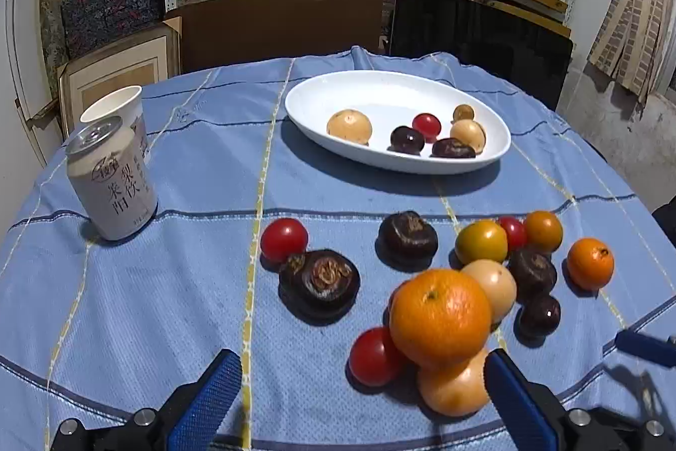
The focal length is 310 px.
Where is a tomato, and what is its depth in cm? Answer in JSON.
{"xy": [284, 238], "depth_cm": 18.7}
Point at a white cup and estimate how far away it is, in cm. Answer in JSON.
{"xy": [122, 102], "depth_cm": 20.8}
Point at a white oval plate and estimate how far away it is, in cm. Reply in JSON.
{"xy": [390, 97], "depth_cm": 38.4}
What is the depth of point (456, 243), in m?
0.212
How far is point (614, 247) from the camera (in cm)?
25.5
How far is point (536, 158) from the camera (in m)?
0.340
